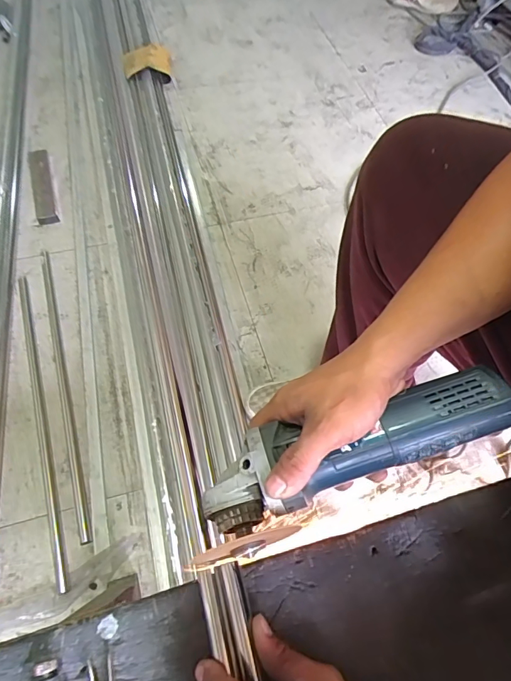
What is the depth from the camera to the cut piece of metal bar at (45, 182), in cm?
114.2
